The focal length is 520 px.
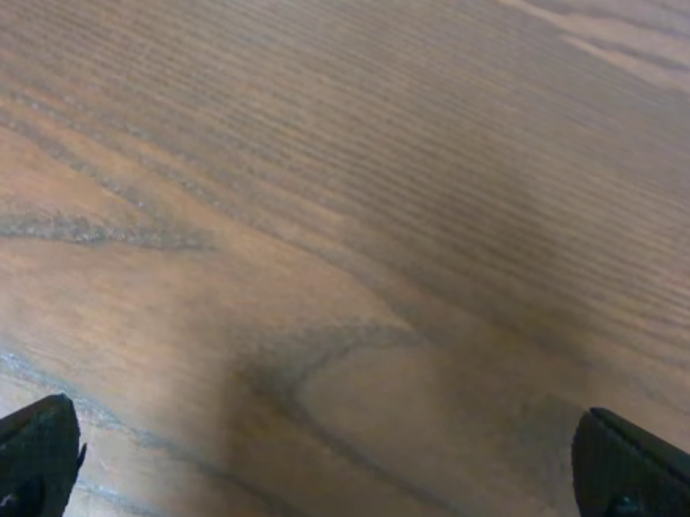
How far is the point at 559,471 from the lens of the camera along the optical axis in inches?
7.25

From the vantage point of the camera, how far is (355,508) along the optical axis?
16.2 cm

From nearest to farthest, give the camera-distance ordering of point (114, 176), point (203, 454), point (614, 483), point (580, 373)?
point (614, 483) < point (203, 454) < point (114, 176) < point (580, 373)

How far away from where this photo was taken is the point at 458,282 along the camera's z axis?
0.200m

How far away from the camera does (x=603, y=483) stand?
8.7 centimetres

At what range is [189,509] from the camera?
150 millimetres

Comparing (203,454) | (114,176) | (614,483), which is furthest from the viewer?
(114,176)

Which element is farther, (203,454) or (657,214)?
(657,214)

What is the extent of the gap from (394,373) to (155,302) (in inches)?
3.34

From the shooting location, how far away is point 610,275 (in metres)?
0.220

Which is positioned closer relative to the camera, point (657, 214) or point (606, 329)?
point (606, 329)

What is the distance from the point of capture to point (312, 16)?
0.746 feet

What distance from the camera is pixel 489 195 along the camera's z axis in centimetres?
21.8

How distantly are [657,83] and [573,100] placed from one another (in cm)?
6.0

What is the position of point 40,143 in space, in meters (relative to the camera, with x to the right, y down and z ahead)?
(-0.107, -0.041, 0.175)

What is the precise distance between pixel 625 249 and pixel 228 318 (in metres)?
0.173

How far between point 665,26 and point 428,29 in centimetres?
15.2

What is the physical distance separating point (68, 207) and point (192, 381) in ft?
0.238

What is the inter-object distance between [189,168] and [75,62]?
6.1 cm

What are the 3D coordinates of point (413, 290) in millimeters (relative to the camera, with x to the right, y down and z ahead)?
(26, 12, 194)

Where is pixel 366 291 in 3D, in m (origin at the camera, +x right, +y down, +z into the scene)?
(0.008, 0.012, 0.188)

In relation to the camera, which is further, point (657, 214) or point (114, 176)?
point (657, 214)

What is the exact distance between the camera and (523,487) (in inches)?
7.04
